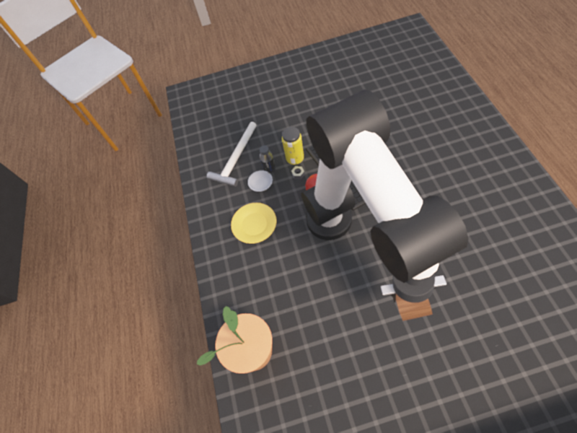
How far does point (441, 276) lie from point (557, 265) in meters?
0.507

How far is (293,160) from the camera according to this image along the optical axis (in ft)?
4.287

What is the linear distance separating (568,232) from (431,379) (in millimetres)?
599

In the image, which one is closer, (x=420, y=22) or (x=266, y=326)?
(x=266, y=326)

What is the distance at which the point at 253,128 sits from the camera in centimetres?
141.7

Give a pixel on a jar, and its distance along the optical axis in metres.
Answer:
(293, 145), 1.237 metres

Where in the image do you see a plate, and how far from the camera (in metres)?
[253,223], 1.232 metres

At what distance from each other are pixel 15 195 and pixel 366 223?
223.2cm

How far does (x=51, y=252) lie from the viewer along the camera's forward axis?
2195 millimetres

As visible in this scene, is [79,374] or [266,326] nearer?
[266,326]

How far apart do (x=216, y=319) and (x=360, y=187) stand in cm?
64.2

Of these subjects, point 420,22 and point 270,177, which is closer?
point 270,177

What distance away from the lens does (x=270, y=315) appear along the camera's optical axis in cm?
108.1

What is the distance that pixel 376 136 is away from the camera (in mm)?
680

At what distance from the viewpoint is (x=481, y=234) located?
1.122m

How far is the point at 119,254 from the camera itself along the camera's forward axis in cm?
213.5

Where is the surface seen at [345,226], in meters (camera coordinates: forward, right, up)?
(1.152, 0.175, -0.030)

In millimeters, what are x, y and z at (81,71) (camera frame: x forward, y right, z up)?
(2244, -1233, 860)

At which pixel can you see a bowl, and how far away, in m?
[260,180], 1.312 m

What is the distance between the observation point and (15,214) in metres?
2.263

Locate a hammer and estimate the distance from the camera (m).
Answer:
(233, 160), 1.345 m
